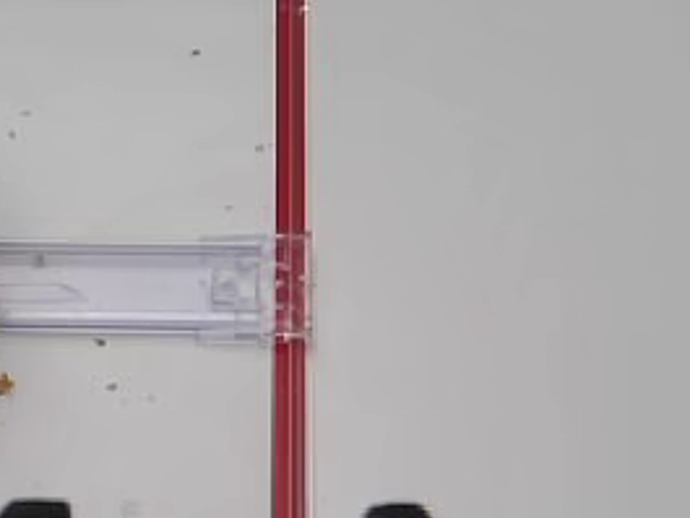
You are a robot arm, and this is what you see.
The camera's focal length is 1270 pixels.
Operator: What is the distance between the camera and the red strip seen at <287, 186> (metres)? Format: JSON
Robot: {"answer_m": 0.422}
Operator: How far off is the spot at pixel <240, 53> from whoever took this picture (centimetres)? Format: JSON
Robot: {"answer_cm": 46.1}
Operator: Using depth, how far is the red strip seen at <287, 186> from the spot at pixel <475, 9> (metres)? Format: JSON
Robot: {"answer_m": 0.111}
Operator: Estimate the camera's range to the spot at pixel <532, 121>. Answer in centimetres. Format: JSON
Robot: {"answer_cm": 44.7}
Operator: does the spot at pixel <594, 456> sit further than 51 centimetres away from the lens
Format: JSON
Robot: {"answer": false}
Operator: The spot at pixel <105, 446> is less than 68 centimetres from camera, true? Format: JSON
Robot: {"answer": true}
